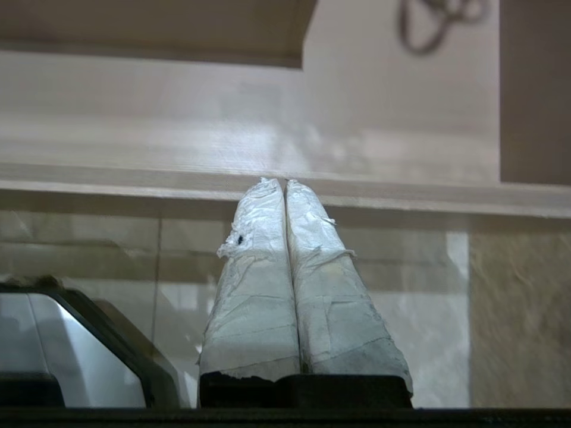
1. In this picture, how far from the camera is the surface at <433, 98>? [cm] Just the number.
49.5
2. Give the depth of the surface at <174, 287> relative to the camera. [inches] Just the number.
26.9
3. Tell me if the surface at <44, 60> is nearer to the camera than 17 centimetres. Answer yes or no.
no
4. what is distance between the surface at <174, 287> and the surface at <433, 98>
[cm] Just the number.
50.9
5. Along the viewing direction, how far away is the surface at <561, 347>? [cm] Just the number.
55.1
